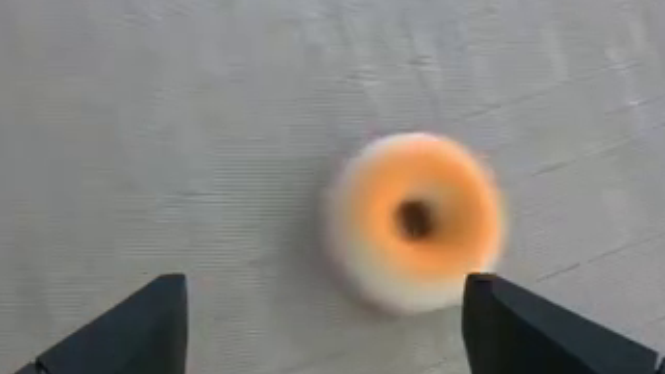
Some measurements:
Prompt: how far left-right is the tiny orange donut at (412, 221) relative to the hand
Response: Right 2.7 cm

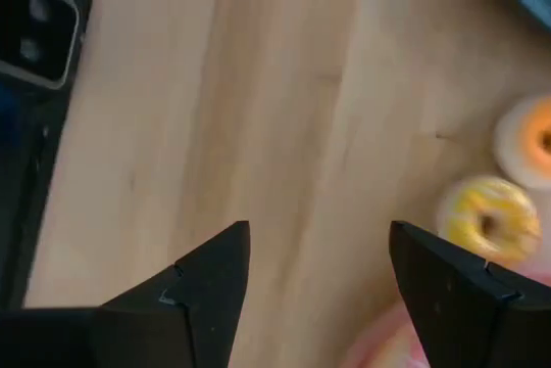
Prompt: how far left-right is the orange donut at (548, 138) relative to the hand
Response: Right 11.3 cm

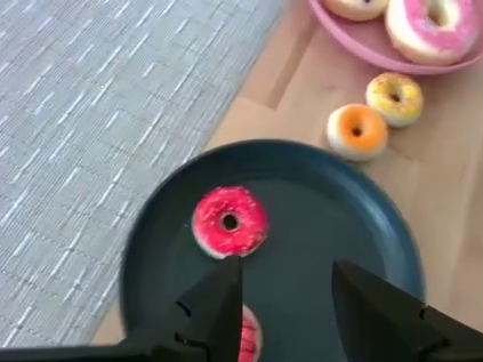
Prompt: how far left-right is the black plate at (370, 247) relative to the hand
Response: Right 7.5 cm

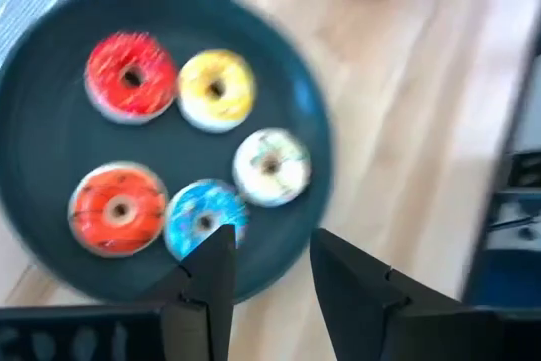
Prompt: how far left-right is the round black plate at (45, 120) relative to the hand
Response: Left 12.6 cm

